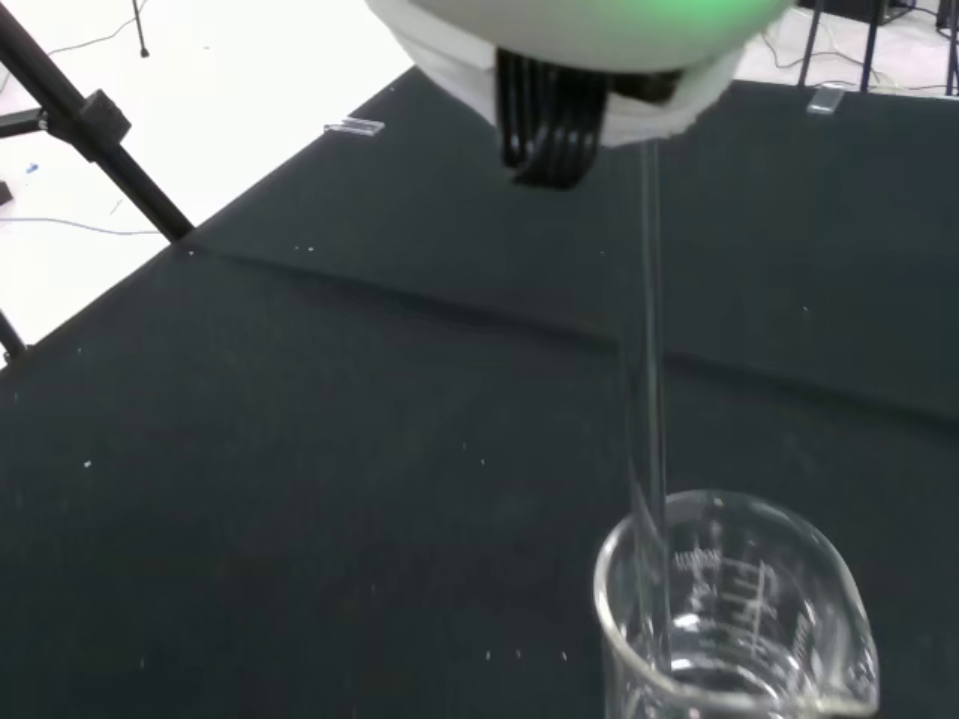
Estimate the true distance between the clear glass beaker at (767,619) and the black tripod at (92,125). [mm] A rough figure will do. About 497 mm.
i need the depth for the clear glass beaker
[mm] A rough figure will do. About 280 mm.
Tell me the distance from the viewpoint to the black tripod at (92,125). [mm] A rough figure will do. About 576 mm.
